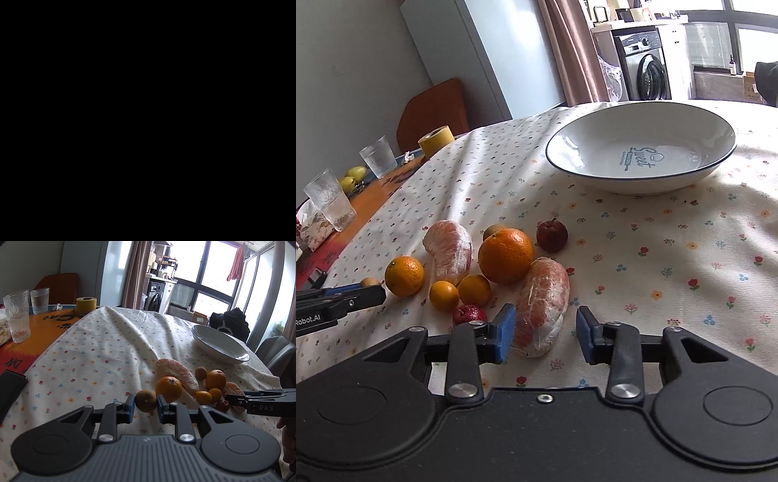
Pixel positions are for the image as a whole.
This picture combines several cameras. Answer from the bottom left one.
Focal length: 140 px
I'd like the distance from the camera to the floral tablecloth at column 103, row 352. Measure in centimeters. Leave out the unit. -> 26.3
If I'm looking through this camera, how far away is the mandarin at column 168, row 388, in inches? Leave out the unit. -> 7.2
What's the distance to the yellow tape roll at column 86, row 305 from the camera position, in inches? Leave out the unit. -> 16.7
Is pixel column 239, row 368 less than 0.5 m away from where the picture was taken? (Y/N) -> Y
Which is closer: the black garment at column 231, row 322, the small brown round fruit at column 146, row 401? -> small brown round fruit
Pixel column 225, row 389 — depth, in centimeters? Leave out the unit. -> 23.0
